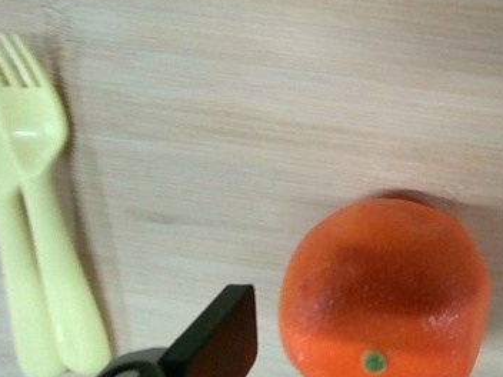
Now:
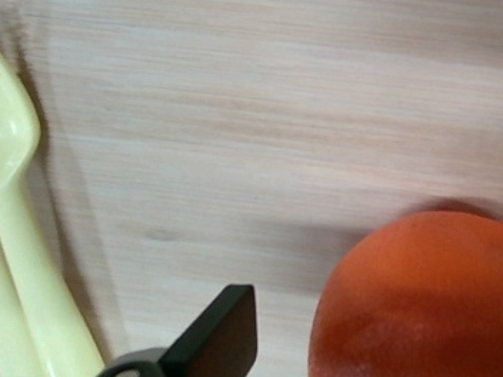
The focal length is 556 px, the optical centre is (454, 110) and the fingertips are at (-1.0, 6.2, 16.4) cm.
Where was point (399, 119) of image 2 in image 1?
[353, 127]
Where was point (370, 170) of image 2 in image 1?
[330, 167]
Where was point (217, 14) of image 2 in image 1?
[215, 44]
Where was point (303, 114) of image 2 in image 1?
[279, 122]
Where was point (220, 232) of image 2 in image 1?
[209, 216]
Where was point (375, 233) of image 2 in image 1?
[331, 214]
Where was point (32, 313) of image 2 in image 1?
[49, 283]
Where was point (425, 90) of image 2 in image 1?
[373, 106]
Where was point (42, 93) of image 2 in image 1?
[72, 102]
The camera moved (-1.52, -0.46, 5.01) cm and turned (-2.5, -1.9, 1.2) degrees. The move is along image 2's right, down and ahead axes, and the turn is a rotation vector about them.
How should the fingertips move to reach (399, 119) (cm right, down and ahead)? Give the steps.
Match in image 1: (353, 127)
Lens distortion: small
Without the rotation = (353, 127) rotated by (2.5, 1.9, -1.2) degrees = (372, 105)
Shift in x = 372 - 399 = -27 px
Pixels from centre = 372 - 454 = -82 px
Depth = (focal length · move right - pixels from centre · move ahead) / shift = (556 · (-1.52) - (-82) · 5.01) / (-27) = (-845.12 - (-410.82)) / (-27) = -434.3 / (-27) = 16.1 cm
Right of the camera = (x - centre x) · depth / focal length = (399 - 454) · 16.1 / 556 = -1.6 cm
Down from the camera = (y - centre y) · depth / focal length = (119 - 110) · 16.1 / 556 = 0.3 cm
Offset = (right, down, depth) - fingertips = (-1.6, 0.3, 16.1) - (-1.0, 6.2, 16.4) = (-0.6, -5.9, -0.3) cm
Between the fingers? no
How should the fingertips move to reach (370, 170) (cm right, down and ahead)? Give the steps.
Match in image 1: (330, 167)
Lens distortion: small
Without the rotation = (330, 167) rotated by (2.5, 1.9, -1.2) degrees = (351, 145)
Shift in y = 145 - 170 = -25 px
Pixels from centre = 145 - 110 = 35 px
Depth = (focal length · move down - pixels from centre · move ahead) / shift = (556 · (-0.46) - 35 · 5.01) / (-25) = (-255.76 - 175.35) / (-25) = -431.11 / (-25) = 17.2 cm
Right of the camera = (x - centre x) · depth / focal length = (370 - 454) · 17.2 / 556 = -2.6 cm
Down from the camera = (y - centre y) · depth / focal length = (170 - 110) · 17.2 / 556 = 1.9 cm
Offset = (right, down, depth) - fingertips = (-2.6, 1.9, 17.2) - (-1.0, 6.2, 16.4) = (-1.6, -4.3, 0.8) cm
Between the fingers? no
